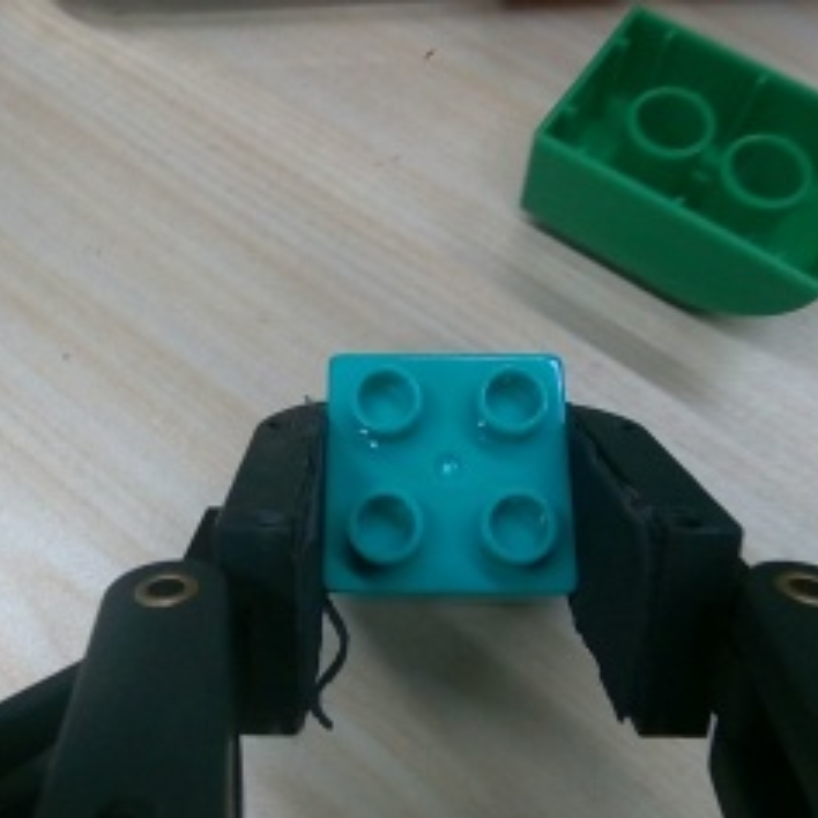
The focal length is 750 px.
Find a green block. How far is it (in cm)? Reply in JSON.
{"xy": [708, 178], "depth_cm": 11.9}
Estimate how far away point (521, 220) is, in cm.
13.9
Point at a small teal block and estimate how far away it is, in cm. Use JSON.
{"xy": [448, 525], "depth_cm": 9.2}
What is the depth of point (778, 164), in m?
0.12
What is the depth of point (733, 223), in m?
0.11
